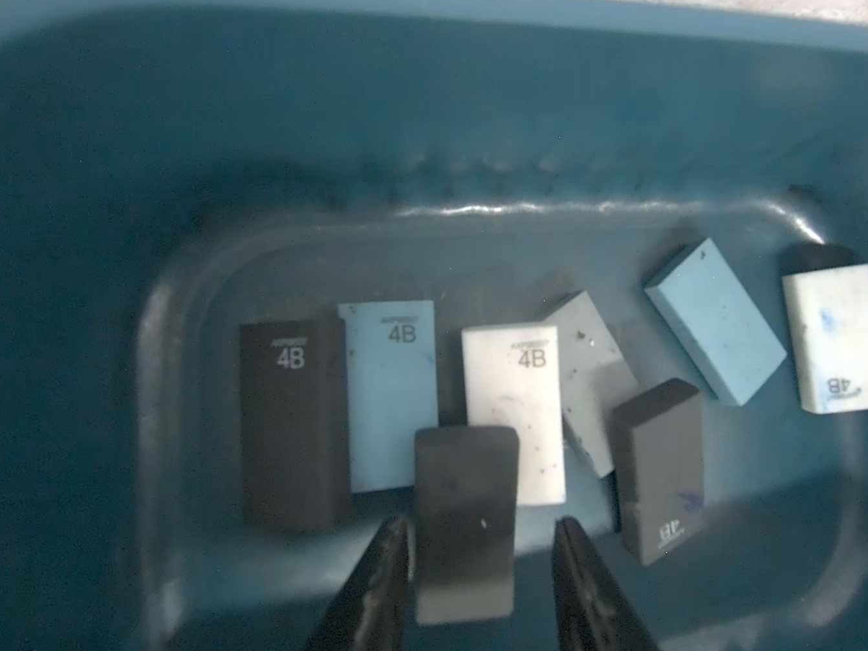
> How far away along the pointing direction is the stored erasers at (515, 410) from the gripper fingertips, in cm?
2.3 cm.
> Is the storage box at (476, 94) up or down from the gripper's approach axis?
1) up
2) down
1)
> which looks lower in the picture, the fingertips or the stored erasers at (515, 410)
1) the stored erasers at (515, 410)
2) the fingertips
2)
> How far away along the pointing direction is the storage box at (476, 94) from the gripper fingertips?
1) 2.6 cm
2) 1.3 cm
1)
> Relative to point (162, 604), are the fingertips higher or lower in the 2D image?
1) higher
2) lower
1)
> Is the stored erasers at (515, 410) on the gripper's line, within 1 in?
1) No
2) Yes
2)
